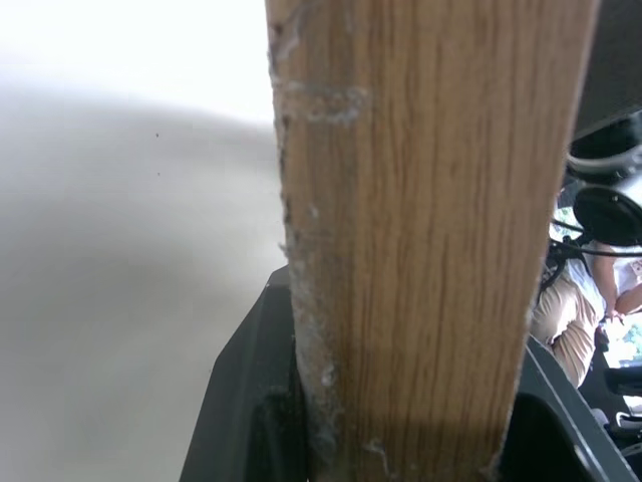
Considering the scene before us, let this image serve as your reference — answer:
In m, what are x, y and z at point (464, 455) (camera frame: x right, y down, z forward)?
(0.022, 0.033, 0.061)

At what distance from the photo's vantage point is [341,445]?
0.061 metres

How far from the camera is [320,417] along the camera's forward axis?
60 mm

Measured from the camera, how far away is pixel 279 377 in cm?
6.0

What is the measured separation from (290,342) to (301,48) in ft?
0.144

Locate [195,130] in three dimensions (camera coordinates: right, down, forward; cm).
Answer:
(-6.7, -6.0, 21.1)

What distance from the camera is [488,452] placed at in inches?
2.39

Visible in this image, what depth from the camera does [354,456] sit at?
61 millimetres

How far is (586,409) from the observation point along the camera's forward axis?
0.063 m

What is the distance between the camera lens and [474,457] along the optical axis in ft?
0.200

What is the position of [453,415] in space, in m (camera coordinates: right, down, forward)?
(0.020, 0.026, 0.059)

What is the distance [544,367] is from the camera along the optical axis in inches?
2.66

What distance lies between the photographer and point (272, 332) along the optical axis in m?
0.068
